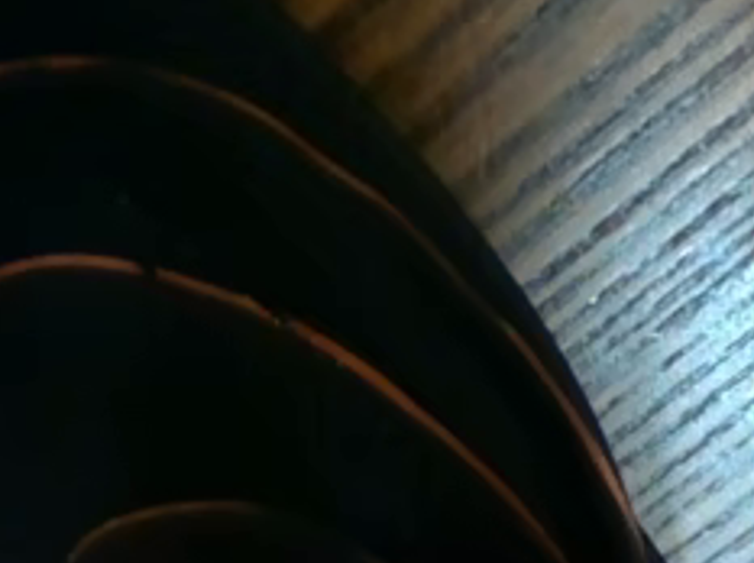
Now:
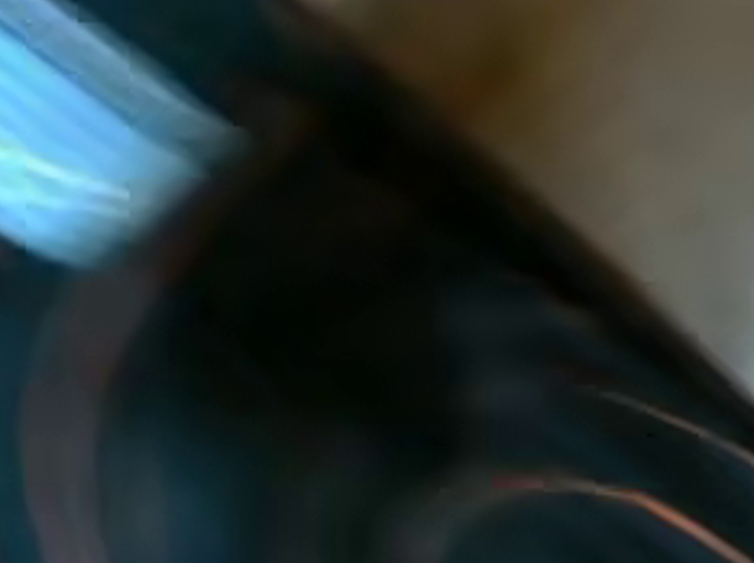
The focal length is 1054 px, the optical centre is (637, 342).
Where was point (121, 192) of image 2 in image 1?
out of view
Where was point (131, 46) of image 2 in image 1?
out of view
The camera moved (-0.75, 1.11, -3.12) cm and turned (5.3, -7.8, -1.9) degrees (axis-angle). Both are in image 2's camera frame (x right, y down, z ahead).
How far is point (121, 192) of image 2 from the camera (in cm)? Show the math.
Match in image 1: out of view, so can't triangulate
Estimated depth ~ 10.3 cm
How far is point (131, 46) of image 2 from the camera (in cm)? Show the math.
Match in image 1: out of view, so can't triangulate
Estimated depth ~ 9.8 cm
